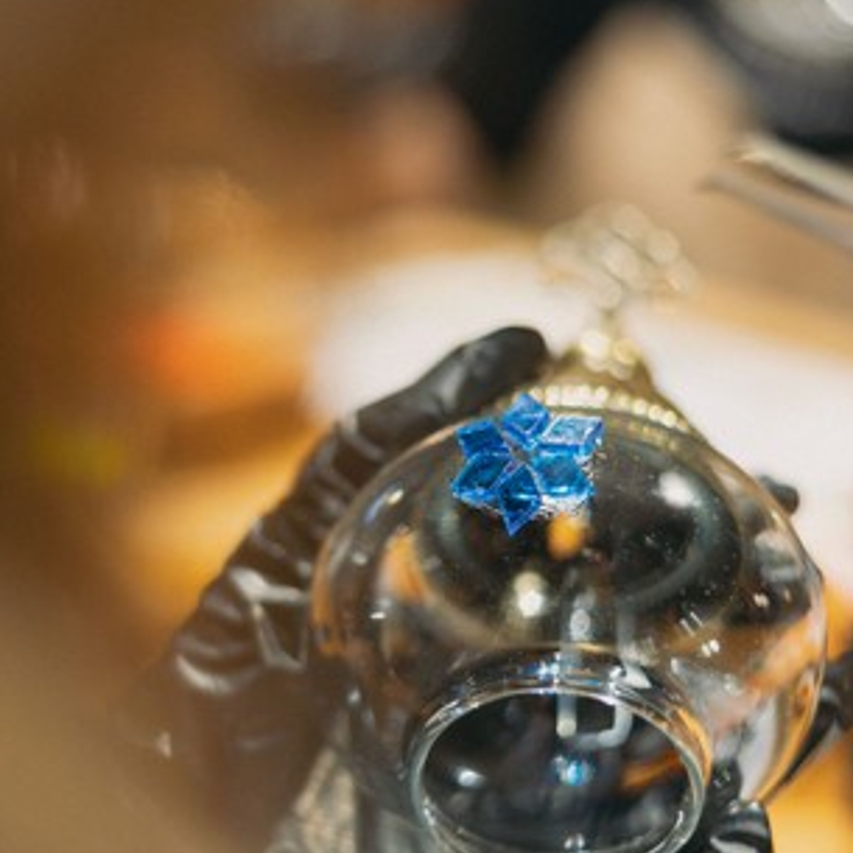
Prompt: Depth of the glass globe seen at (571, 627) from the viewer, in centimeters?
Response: It's 55.8cm away.

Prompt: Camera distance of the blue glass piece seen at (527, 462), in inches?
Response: Around 22.1in.

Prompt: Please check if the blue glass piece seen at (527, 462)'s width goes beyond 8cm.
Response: No.

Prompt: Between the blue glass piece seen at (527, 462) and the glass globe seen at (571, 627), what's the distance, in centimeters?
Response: Close to 3.7cm.

